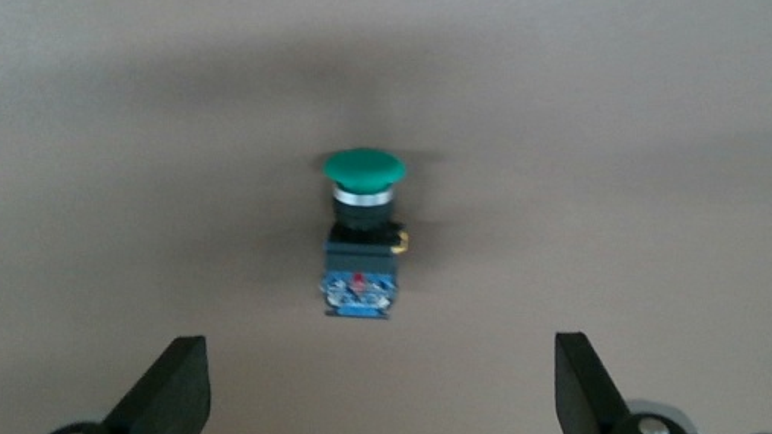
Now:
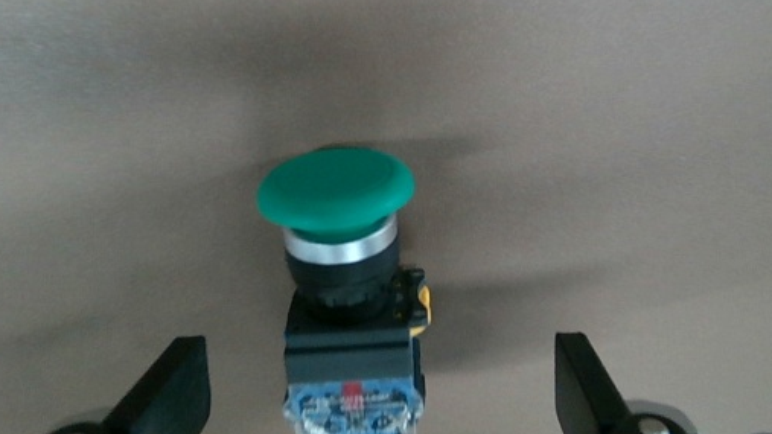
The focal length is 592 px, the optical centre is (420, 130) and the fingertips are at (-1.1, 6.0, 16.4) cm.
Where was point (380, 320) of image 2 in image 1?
[378, 241]
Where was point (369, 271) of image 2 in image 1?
[376, 212]
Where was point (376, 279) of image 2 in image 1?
[380, 217]
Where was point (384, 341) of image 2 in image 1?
[379, 253]
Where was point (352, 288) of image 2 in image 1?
[366, 221]
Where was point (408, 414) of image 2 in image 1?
[388, 297]
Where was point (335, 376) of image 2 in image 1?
[350, 269]
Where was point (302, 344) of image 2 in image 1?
[334, 249]
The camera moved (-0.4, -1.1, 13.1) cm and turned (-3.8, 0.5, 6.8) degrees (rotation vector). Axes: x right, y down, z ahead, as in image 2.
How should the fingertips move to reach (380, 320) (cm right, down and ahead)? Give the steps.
Same point in image 1: (378, 241)
Lens distortion: small
Corrected for the turn = (378, 241) rotated by (3.8, -0.5, -6.8) degrees = (384, 205)
Shift in y = 205 − 320 = -115 px
Pixels from centre = 205 − 130 = 75 px
Depth = (focal length × move down − pixels from centre × move ahead) ÷ shift = (592 × (-1.1) − 75 × 13.1) ÷ (-115) = (-651.2 − 982.5) ÷ (-115) = -1633.7 ÷ (-115) = 14.2 cm
Right of the camera = (x − centre x) × depth ÷ focal length = (380 − 420) × 14.2 ÷ 592 = -1.0 cm
Down from the camera = (y − centre y) × depth ÷ focal length = (320 − 130) × 14.2 ÷ 592 = 4.6 cm
From the fingertips = (right, down, depth) − fingertips = (-1.0, 4.6, 14.2) − (-1.1, 6.0, 16.4) = (0.1, -1.4, -2.2) cm
Would closing now pinch that exact spot? maybe
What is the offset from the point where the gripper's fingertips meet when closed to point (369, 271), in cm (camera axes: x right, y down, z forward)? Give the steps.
Same point in image 1: (376, 212)
Lens distortion: small
Corrected for the turn = (376, 212) rotated by (3.8, -0.5, -6.8) degrees = (379, 177)
Shift in y = 177 − 271 = -94 px
Pixels from centre = 177 − 130 = 47 px
Depth = (focal length × move down − pixels from centre × move ahead) ÷ shift = (592 × (-1.1) − 47 × 13.1) ÷ (-94) = (-651.2 − 615.7) ÷ (-94) = -1266.9 ÷ (-94) = 13.5 cm
Right of the camera = (x − centre x) × depth ÷ focal length = (369 − 420) × 13.5 ÷ 592 = -1.2 cm
Down from the camera = (y − centre y) × depth ÷ focal length = (271 − 130) × 13.5 ÷ 592 = 3.2 cm
From the fingertips = (right, down, depth) − fingertips = (-1.2, 3.2, 13.5) − (-1.1, 6.0, 16.4) = (-0.1, -2.8, -2.9) cm
Would closing now pinch that exact spot? no
